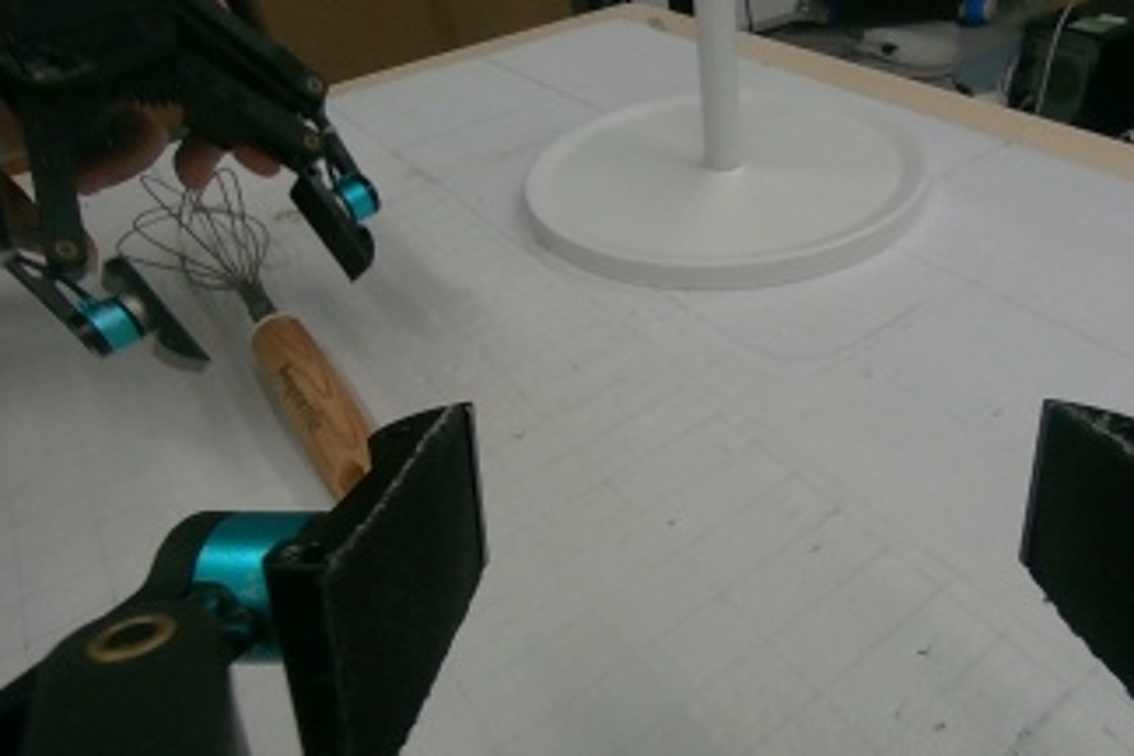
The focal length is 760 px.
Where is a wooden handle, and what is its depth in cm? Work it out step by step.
Location: (313, 393)
Endpoints: (290, 416), (344, 384)
Size in the image = sqrt((344 - 290)**2 + (416 - 384)**2) = 63 px
True size ~ 2.1 cm
Depth = focal length * true size / size in the image = 760 * 2.1 / 63 = 25.3 cm
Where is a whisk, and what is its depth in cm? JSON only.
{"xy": [194, 236], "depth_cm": 40.9}
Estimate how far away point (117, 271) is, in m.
0.233
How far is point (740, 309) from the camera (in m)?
0.318
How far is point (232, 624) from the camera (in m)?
0.069
